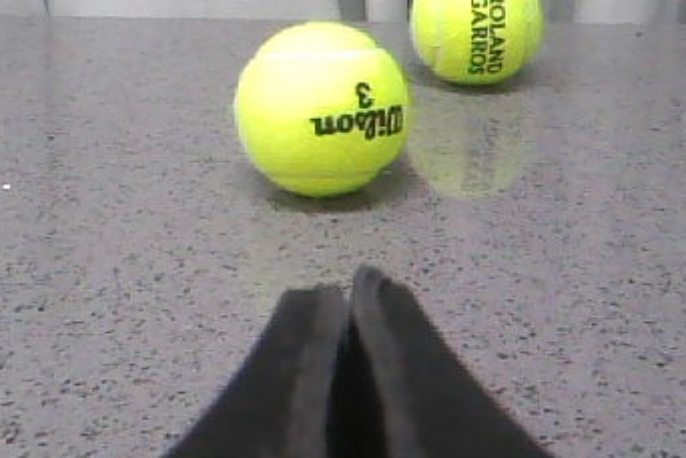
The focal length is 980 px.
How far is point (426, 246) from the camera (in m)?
0.352
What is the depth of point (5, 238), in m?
0.361
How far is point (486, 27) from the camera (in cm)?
49.0
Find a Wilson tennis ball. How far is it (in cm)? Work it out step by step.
Position in the image: (323, 97)
Opposite edges: (260, 170), (380, 49)
Apparent span = sqrt((380 - 260)^2 + (170 - 49)^2) = 170 px
Physical span ≈ 6.5 cm
Distance from the camera = focal length * physical span / apparent span = 980 * 6.5 / 170 = 37.5 cm
